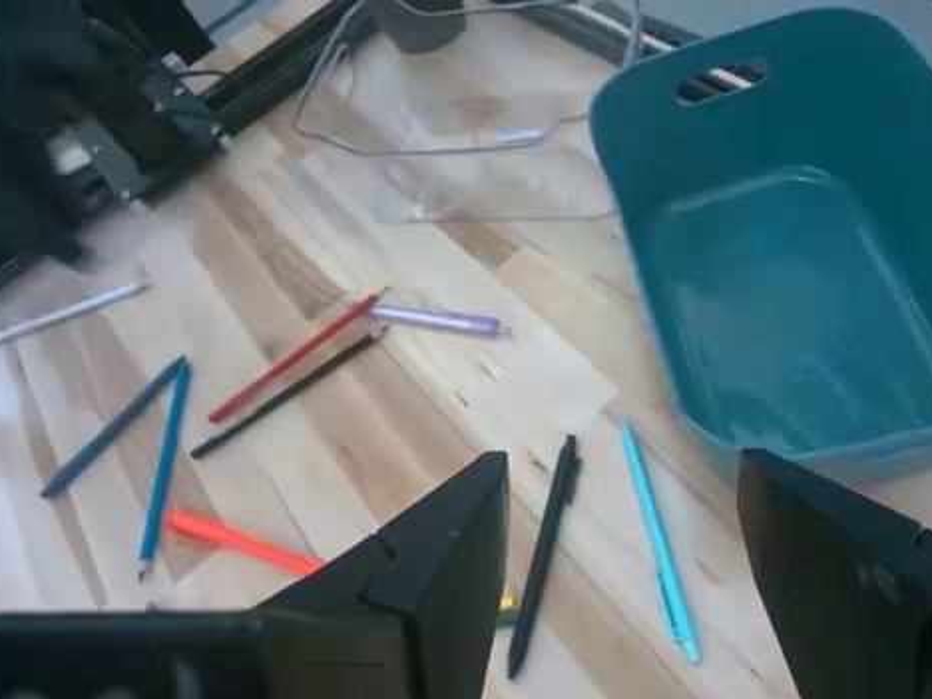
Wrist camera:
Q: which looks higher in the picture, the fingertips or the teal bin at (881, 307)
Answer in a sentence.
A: In the picture, the teal bin at (881, 307) appears higher than the fingertips.
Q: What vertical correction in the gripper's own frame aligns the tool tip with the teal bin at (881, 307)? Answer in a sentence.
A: You'd move 0.055 metres down.
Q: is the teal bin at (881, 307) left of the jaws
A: no
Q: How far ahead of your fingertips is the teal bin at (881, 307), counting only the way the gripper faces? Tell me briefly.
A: Around 0.299 metres to go.
